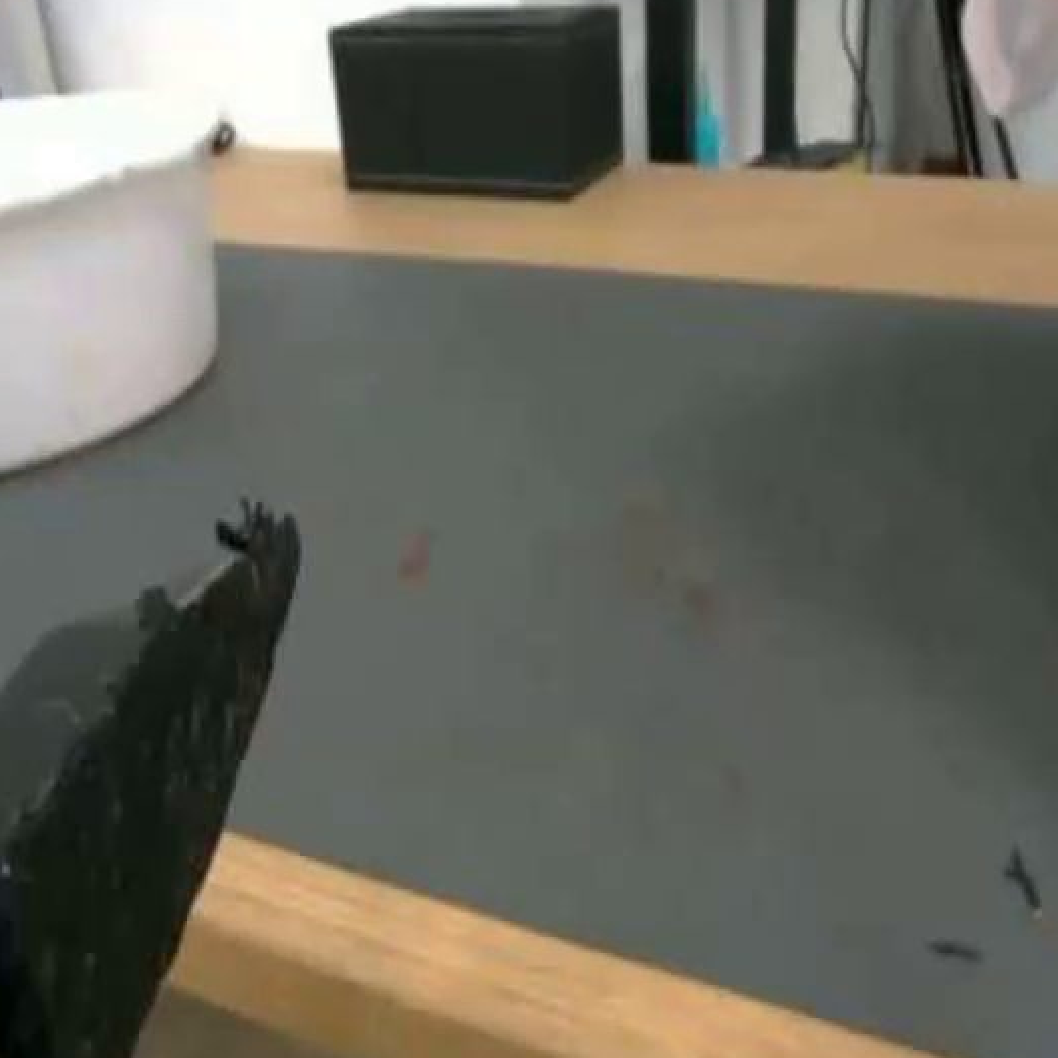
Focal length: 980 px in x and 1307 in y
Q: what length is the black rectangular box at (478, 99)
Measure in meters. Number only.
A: 0.224
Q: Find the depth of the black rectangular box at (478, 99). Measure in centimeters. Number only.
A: 73.6
